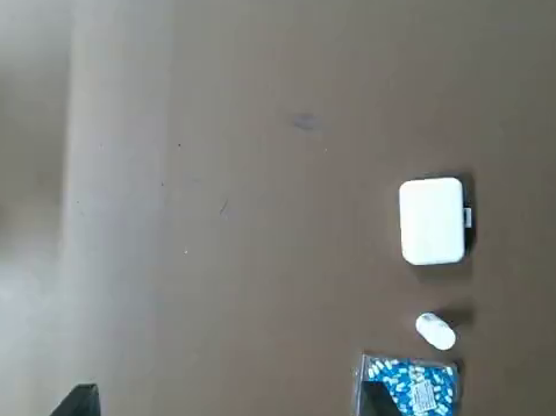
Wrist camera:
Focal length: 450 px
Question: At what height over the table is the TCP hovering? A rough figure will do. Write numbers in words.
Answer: Four hundred fifty-one millimetres.

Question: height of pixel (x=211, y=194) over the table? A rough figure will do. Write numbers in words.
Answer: Zero millimetres.

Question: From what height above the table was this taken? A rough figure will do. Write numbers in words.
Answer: Five hundred ninety-nine millimetres.

